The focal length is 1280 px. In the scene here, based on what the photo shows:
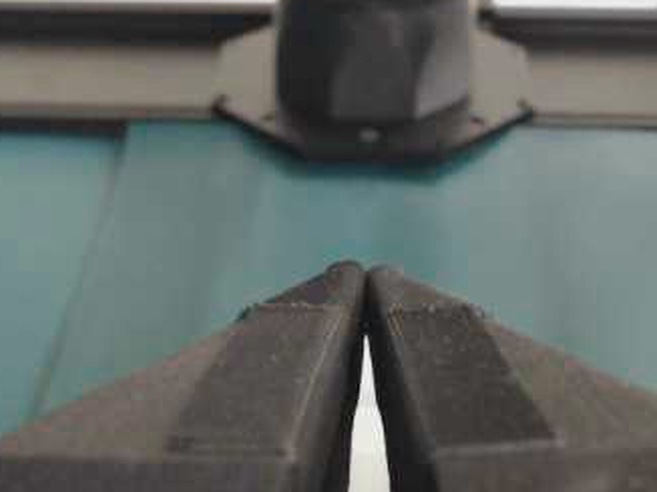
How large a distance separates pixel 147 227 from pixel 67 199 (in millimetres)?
65

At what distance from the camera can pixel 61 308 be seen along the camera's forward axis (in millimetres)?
601

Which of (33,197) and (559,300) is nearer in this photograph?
(559,300)

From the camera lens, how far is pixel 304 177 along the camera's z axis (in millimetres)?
700

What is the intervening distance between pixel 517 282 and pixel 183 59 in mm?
334

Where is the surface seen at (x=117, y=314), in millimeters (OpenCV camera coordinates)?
(-96, 31, 588)

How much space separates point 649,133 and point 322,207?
8.38 inches

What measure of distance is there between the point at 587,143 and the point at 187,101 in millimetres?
244

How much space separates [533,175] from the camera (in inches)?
27.70

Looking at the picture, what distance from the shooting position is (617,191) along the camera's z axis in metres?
0.688

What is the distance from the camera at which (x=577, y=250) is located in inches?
25.07

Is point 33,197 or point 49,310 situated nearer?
point 49,310

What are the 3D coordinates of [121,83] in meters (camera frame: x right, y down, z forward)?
(-0.131, -0.103, 0.812)

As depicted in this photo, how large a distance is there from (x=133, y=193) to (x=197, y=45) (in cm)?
21.2

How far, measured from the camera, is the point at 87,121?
2.489 ft

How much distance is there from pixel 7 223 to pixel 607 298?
1.015 feet

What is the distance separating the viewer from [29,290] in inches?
24.31

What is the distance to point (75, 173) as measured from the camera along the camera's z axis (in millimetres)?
721

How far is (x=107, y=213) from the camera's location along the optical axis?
2.204 feet

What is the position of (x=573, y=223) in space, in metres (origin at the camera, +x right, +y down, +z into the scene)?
(0.127, -0.011, 0.657)
